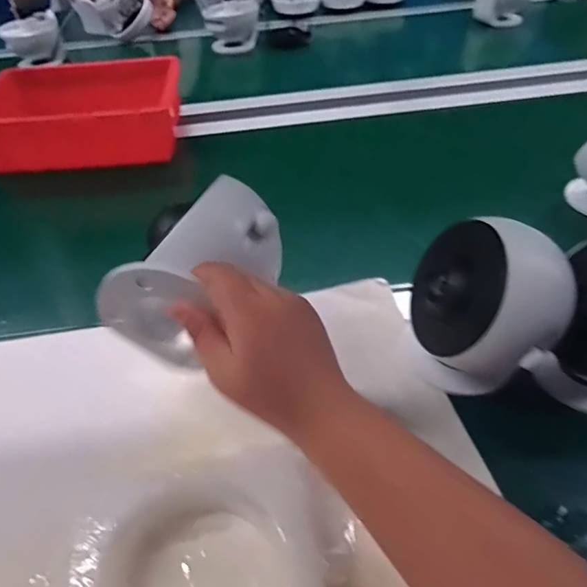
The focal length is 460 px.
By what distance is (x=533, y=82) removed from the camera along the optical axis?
2.640 ft

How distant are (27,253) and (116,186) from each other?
0.19 metres

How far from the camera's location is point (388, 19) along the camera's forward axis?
1.18 meters

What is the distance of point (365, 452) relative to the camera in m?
0.28

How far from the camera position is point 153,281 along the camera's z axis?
26.3cm

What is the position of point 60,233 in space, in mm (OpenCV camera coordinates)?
(-385, -99, 723)

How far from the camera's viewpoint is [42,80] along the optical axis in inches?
28.15

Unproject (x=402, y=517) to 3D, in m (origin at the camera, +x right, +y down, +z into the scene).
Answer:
(0.061, 0.128, 0.265)

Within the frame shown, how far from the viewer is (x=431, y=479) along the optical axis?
268mm

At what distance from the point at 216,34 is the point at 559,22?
1.69m

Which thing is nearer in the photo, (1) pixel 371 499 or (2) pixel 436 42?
(1) pixel 371 499

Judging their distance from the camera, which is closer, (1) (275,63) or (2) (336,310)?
(2) (336,310)

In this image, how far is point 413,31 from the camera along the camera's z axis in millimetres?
1205

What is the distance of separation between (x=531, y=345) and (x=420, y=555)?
157mm

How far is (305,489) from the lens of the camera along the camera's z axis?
30.2 cm

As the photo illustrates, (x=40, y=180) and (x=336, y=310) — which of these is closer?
(x=336, y=310)

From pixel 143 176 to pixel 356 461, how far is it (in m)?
0.59

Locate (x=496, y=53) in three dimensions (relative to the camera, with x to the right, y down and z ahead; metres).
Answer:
(0.471, -0.561, 1.140)

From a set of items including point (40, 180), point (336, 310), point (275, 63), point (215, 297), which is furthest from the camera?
point (275, 63)

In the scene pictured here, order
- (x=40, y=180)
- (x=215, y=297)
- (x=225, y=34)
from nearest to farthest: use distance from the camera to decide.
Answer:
(x=215, y=297) < (x=40, y=180) < (x=225, y=34)

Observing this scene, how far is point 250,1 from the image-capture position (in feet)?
3.11

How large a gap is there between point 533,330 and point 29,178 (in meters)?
0.69

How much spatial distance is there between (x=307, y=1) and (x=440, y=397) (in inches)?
43.61
